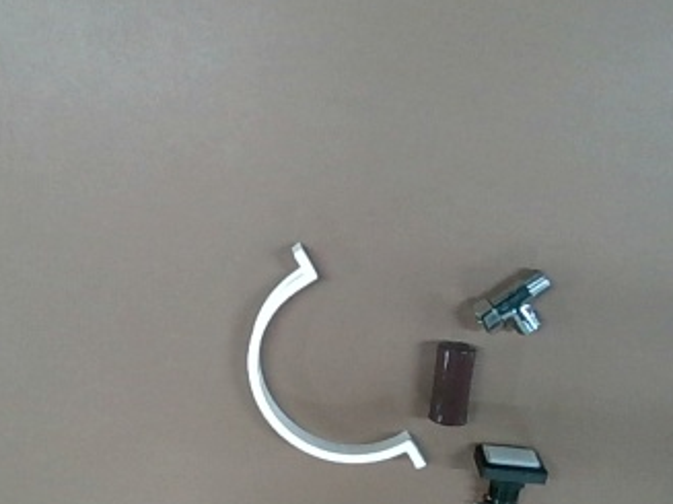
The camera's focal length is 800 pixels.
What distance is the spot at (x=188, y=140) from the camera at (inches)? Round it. 24
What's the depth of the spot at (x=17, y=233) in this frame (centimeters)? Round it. 61
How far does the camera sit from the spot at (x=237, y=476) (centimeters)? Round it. 65
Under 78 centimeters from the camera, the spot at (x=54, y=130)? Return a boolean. True
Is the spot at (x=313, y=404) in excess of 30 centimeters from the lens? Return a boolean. True
